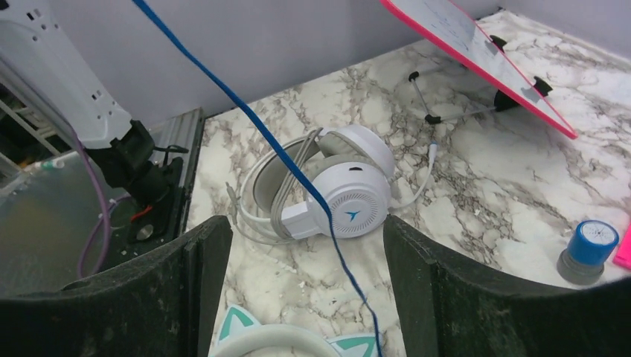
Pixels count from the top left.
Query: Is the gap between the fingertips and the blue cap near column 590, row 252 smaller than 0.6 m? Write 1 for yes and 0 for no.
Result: 1
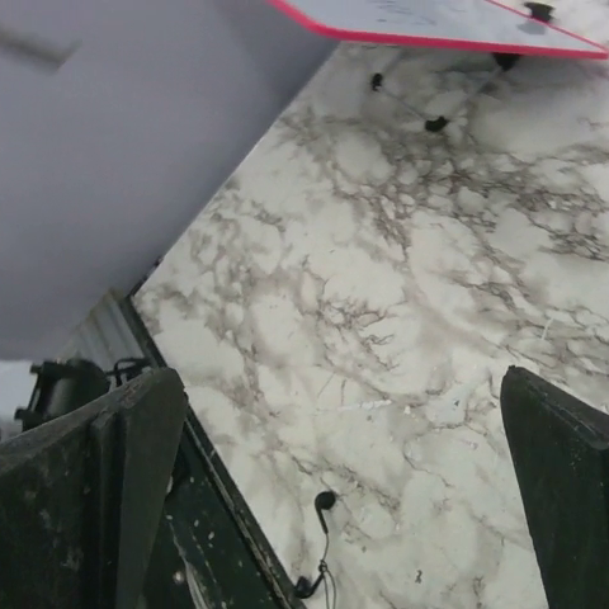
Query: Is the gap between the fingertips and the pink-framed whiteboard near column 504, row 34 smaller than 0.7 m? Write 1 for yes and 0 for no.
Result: 1
